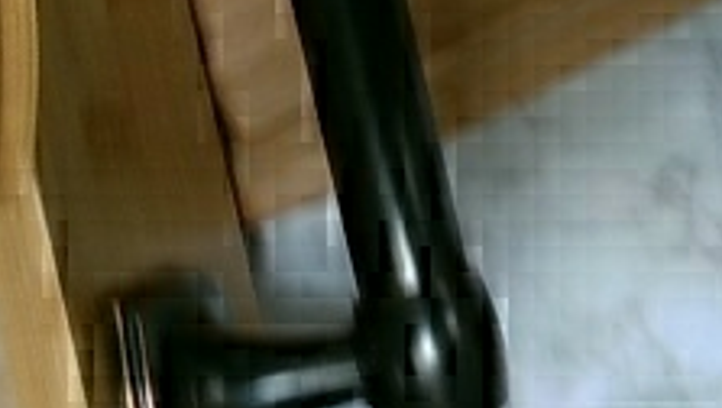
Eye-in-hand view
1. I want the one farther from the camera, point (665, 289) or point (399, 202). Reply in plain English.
Between point (665, 289) and point (399, 202), the greater distance from the camera belongs to point (665, 289).
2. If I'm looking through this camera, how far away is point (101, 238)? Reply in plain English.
The depth of point (101, 238) is 18.8 cm.
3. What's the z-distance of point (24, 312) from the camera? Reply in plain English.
From where the picture was taken, point (24, 312) is about 17.2 cm away.
